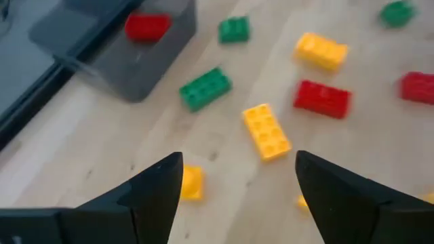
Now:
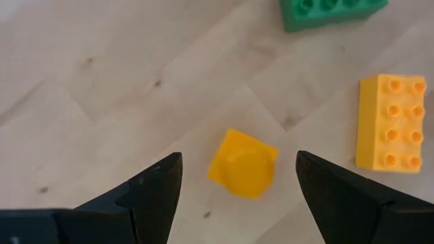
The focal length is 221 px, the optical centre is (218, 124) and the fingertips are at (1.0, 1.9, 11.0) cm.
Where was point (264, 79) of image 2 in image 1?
[190, 141]
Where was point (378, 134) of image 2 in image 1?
[257, 139]
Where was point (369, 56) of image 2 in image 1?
[241, 106]
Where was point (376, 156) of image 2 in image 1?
[263, 150]
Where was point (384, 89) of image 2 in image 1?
[248, 116]
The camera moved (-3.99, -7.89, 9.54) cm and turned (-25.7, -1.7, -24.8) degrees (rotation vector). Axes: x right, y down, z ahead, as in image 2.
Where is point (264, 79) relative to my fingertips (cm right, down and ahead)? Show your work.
Same point in image 1: (190, 141)
Lens distortion: small
With the camera's turn undone = (190, 141) rotated by (25.7, 1.7, 24.8) degrees = (212, 28)
Disparity in x = 212 - 264 = -52 px
Pixels from centre = 212 - 218 = -6 px
Depth = (focal length · move right - pixels from centre · move ahead) / disparity = (221 · (-3.99) - (-6) · 9.54) / (-52) = (-881.79 - (-57.24)) / (-52) = -824.55 / (-52) = 15.9 cm
Right of the camera = (x - centre x) · depth / focal length = (264 - 218) · 15.9 / 221 = 3.3 cm
Down from the camera = (y - centre y) · depth / focal length = (79 - 124) · 15.9 / 221 = -3.2 cm
Offset = (right, down, depth) - fingertips = (3.3, -3.2, 15.9) - (1.0, 1.9, 11.0) = (2.3, -5.1, 4.9) cm
Between the fingers? no
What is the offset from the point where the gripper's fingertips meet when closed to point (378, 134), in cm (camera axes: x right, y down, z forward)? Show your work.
Same point in image 1: (257, 139)
Lens distortion: small
With the camera's turn undone = (257, 139) rotated by (25.7, 1.7, 24.8) degrees = (278, 57)
Disparity in x = 278 - 378 = -100 px
Pixels from centre = 278 - 218 = 60 px
Depth = (focal length · move right - pixels from centre · move ahead) / disparity = (221 · (-3.99) - 60 · 9.54) / (-100) = (-881.79 - 572.4) / (-100) = -1454.19 / (-100) = 14.5 cm
Right of the camera = (x - centre x) · depth / focal length = (378 - 218) · 14.5 / 221 = 10.5 cm
Down from the camera = (y - centre y) · depth / focal length = (134 - 124) · 14.5 / 221 = 0.7 cm
Offset = (right, down, depth) - fingertips = (10.5, 0.7, 14.5) - (1.0, 1.9, 11.0) = (9.5, -1.2, 3.5) cm
Between the fingers? no
